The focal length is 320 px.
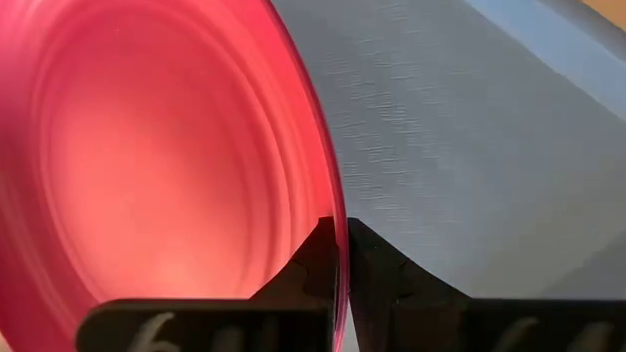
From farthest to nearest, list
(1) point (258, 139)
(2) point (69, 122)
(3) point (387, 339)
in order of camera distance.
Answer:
(2) point (69, 122)
(1) point (258, 139)
(3) point (387, 339)

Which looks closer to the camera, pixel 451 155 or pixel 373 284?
pixel 373 284

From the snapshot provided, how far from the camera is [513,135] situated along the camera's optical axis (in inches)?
7.26

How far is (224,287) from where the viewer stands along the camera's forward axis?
0.506 ft

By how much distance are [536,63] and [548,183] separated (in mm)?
67

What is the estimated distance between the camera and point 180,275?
168 millimetres

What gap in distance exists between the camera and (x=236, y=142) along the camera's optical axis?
0.467 feet

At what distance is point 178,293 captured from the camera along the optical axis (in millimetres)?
168

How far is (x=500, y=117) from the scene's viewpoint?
184 mm

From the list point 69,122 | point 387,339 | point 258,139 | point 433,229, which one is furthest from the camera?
point 433,229

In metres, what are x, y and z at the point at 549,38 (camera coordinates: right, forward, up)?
(0.122, 0.165, 0.071)

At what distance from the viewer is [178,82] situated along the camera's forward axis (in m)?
0.146

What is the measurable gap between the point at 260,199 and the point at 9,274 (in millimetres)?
173

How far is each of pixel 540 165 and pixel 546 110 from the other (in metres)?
0.031

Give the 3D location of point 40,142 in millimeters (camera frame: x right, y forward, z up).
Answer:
(-160, 188, 20)

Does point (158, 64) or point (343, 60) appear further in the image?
point (343, 60)

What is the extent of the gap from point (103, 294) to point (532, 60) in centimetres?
28.1

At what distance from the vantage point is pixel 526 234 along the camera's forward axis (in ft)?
0.631

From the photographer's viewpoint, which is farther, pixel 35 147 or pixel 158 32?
pixel 35 147

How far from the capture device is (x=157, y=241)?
17.1 centimetres

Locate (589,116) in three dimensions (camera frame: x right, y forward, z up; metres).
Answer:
(0.148, 0.171, 0.032)

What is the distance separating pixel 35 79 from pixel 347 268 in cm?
20.1

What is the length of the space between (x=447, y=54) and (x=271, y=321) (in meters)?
0.191
